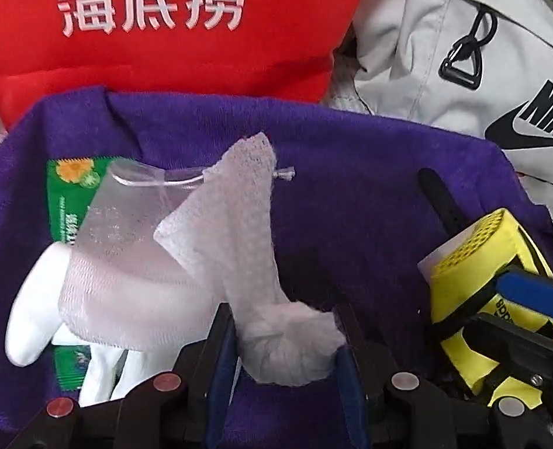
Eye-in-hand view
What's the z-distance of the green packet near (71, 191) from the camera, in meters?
Roughly 0.171 meters
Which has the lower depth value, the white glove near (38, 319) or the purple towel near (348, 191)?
The white glove
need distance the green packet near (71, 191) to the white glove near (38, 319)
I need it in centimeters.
Roughly 8.2 centimeters
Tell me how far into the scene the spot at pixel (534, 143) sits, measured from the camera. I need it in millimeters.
Roughly 244 millimeters
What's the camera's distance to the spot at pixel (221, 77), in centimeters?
Roughly 19.2 centimeters
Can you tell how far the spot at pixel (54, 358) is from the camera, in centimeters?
Roughly 13.4 centimeters
